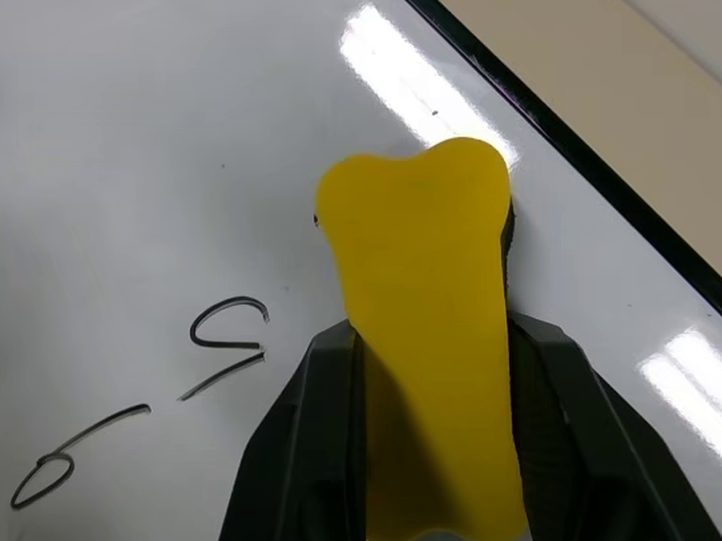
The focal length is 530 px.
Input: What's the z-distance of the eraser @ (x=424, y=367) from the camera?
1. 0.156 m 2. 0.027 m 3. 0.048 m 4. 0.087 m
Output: 4. 0.087 m
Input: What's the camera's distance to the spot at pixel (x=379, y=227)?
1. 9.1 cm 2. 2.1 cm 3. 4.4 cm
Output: 1. 9.1 cm
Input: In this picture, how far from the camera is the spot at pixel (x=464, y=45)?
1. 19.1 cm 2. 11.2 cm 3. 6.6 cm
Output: 2. 11.2 cm
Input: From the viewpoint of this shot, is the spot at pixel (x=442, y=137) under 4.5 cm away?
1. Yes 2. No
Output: 2. No
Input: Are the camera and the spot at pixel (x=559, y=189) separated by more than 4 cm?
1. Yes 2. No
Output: 1. Yes
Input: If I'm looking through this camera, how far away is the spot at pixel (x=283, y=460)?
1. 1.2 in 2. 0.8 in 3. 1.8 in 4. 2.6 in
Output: 4. 2.6 in
